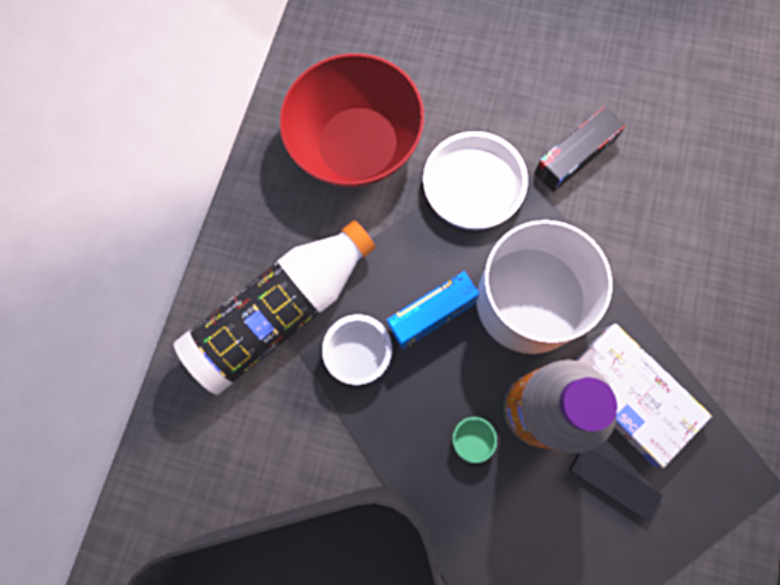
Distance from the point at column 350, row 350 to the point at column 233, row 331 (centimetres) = 9.8
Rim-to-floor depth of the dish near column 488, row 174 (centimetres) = 1.6
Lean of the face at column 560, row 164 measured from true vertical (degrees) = 90
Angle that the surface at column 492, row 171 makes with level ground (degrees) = 0
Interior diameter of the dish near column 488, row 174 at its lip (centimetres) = 8.3
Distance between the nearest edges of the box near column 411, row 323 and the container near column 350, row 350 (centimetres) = 0.4
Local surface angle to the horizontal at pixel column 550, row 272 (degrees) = 0
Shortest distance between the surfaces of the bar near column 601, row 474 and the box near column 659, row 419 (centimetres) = 1.6
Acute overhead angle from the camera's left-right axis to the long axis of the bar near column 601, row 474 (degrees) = 34
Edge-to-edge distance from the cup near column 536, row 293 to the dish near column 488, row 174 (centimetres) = 2.4
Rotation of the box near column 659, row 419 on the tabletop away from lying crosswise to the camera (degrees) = 48
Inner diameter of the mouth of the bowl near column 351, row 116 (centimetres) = 11.8
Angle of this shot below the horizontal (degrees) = 77
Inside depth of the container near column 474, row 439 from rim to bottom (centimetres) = 1.4
